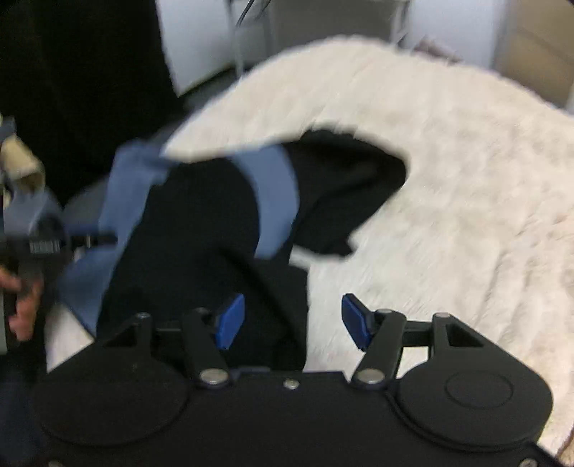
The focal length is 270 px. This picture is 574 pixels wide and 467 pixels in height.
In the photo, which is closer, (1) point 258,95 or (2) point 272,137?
(2) point 272,137

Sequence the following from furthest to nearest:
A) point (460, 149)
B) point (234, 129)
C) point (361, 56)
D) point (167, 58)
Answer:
point (167, 58) > point (361, 56) > point (234, 129) > point (460, 149)

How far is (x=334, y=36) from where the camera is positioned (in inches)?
51.38

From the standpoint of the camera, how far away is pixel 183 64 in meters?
1.497

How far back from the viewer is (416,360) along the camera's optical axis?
8.49 inches

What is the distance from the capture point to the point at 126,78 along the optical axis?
41.74 inches

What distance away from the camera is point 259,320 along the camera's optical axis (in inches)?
9.44

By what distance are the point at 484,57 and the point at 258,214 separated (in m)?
1.585

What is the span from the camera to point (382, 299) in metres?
0.256

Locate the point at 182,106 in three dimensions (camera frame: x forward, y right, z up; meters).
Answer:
(1.514, -0.733, 0.852)

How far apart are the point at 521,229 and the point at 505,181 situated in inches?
3.88

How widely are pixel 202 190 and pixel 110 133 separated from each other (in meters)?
1.319

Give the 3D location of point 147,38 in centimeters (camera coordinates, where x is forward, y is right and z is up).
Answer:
(100.3, -80.5, 108.7)

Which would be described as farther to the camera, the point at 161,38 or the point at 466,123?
the point at 161,38

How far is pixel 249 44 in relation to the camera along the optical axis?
5.333 feet

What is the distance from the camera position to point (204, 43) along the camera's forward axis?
1.525 meters

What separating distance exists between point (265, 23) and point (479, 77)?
151.3 cm

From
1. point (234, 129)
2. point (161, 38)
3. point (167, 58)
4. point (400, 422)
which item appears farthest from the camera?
point (167, 58)

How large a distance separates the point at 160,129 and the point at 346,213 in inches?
61.62

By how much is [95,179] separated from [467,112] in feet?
5.414

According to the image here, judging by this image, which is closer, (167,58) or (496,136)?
(496,136)

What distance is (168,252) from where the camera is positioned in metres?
0.289

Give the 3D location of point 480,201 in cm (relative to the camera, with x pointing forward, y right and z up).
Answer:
(31.7, 27.2, 4.9)
